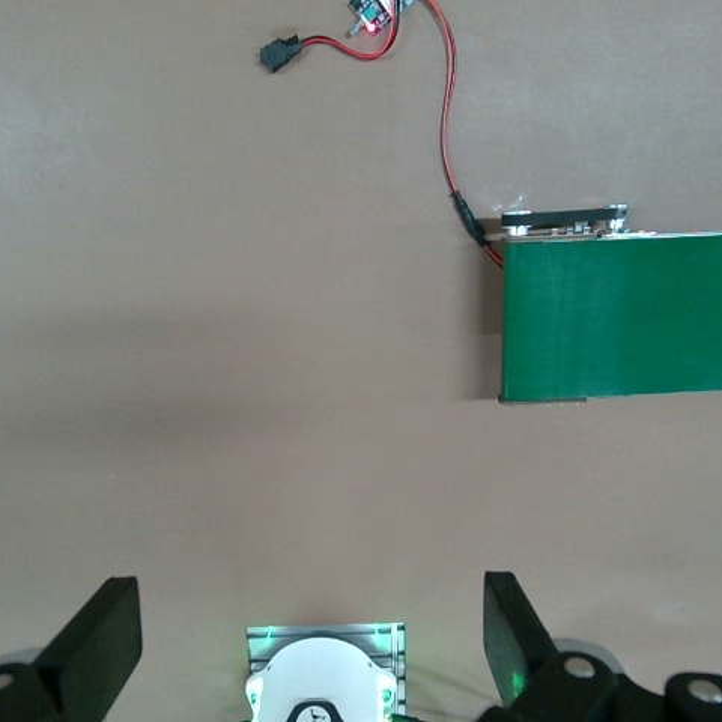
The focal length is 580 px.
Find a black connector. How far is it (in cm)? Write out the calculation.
Position in the image: (279, 53)
Edge pixels: (262, 64), (299, 39)
Apparent span = sqrt((299 - 262)^2 + (64 - 39)^2) = 45 px
Physical span: about 4.0 cm
Depth = focal length * physical span / apparent span = 580 * 4.0 / 45 = 51.6 cm
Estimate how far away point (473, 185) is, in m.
0.565
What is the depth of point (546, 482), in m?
0.657
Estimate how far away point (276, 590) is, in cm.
69.5
